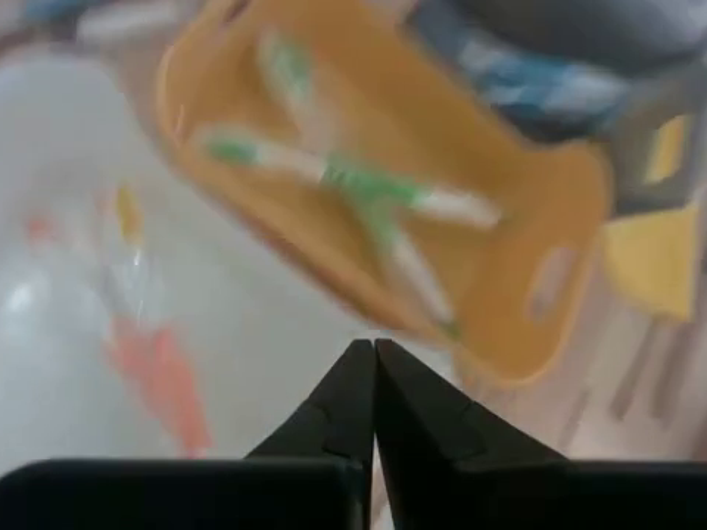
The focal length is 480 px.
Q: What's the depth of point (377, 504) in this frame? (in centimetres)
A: about 24.7 centimetres
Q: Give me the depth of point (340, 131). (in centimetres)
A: about 27.4 centimetres
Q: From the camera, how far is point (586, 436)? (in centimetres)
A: about 32.3 centimetres
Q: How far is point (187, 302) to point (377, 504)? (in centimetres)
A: about 14.3 centimetres
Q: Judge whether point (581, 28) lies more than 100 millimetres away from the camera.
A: yes
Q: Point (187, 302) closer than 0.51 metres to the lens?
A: yes
